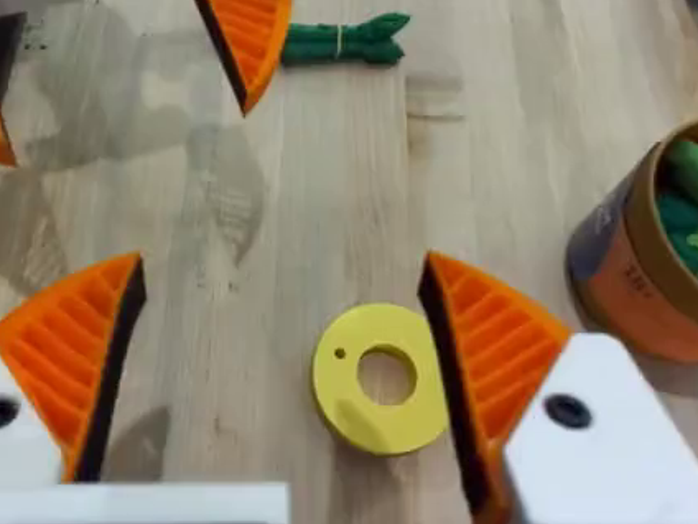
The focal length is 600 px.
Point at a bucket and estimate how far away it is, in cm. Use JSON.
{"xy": [644, 299], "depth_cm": 34.1}
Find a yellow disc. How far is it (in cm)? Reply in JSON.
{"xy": [377, 327], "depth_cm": 36.6}
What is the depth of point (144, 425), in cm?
34.5
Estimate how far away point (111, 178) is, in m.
0.407
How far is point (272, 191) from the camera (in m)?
0.414
